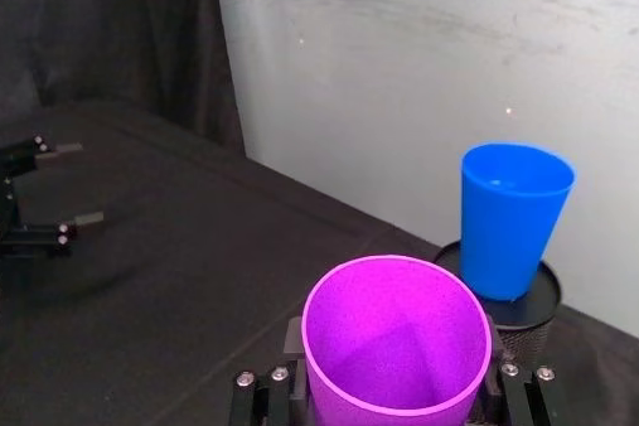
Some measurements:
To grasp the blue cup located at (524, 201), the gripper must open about 51 mm.
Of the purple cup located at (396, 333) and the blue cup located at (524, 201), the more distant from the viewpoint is the blue cup.
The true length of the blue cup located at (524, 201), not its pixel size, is 94 mm.
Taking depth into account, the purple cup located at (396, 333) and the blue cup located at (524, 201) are 123 mm apart.
